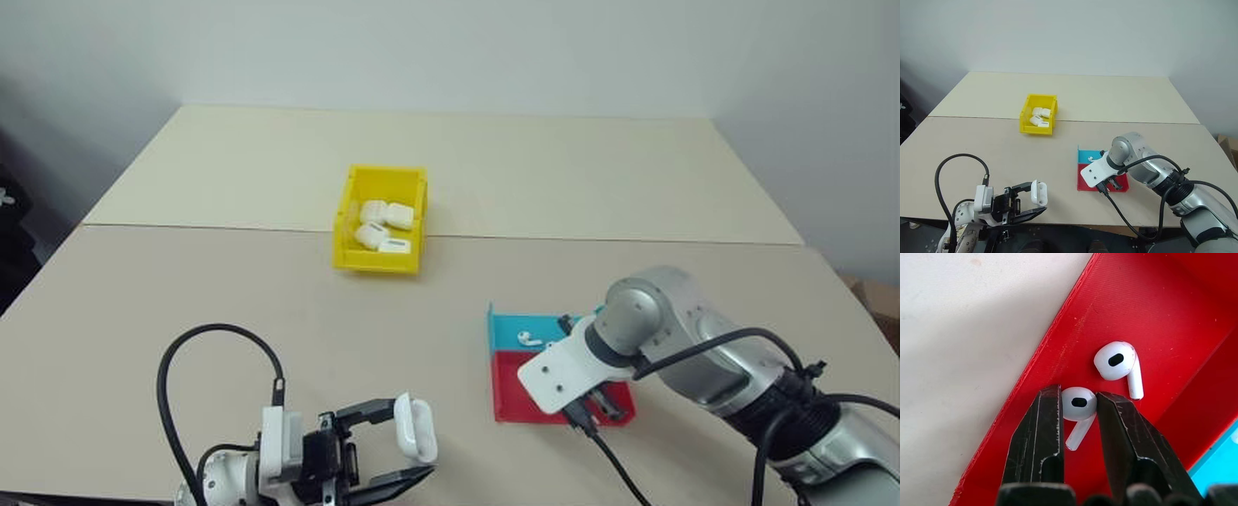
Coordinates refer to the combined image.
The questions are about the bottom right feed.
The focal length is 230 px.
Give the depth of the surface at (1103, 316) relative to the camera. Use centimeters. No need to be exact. 10
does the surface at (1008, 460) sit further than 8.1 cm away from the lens Nope.
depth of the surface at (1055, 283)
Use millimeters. 90
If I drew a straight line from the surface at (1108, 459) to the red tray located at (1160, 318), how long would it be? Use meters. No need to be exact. 0.06
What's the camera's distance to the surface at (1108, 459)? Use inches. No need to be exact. 3
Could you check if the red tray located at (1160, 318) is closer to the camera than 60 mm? Nope.
